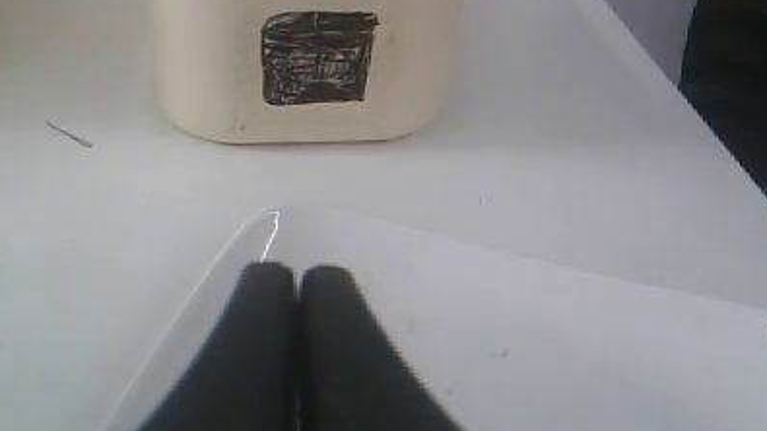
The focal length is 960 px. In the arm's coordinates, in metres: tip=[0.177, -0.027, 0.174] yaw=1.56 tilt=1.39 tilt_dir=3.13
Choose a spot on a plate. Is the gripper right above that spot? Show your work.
Plate: at (696, 428)
Going straight down, the gripper lands: below the image
Gap right in the image ≈ 0.143 m
Gap up in the image ≈ 0.131 m
Image right, in the arm's axes = (cos(yaw), sin(yaw)) = (cos(1.56), sin(1.56)) = (0.011, 1.000)
Image up, in the arm's axes = (-sin(yaw), cos(yaw)) = (-1.000, 0.011)
Move = gap right × image right + gap up × image up = 0.143 × (0.011, 1.000) + 0.131 × (-1.000, 0.011) = (-0.129, 0.144) m
Goal = tip + move = (0.177, -0.027) + (-0.129, 0.144) = (0.048, 0.117) m
Distance to move = √((-0.129)² + 0.144²) = 0.193 m
Lined up (within 0.02 m)? 0.193 ≥ 0.02, so no
